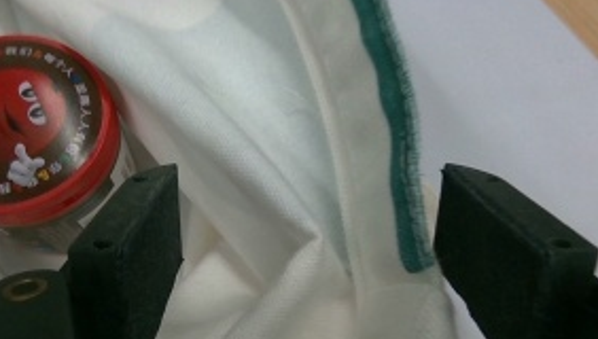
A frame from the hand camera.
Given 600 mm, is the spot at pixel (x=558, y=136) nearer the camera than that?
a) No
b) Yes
b) Yes
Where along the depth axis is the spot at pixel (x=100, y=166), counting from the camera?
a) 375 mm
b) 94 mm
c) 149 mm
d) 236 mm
c) 149 mm
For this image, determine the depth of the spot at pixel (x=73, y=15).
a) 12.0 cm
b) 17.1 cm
b) 17.1 cm
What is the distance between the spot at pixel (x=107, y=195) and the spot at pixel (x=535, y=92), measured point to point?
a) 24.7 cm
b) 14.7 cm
a) 24.7 cm
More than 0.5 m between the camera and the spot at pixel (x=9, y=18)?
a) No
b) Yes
a) No
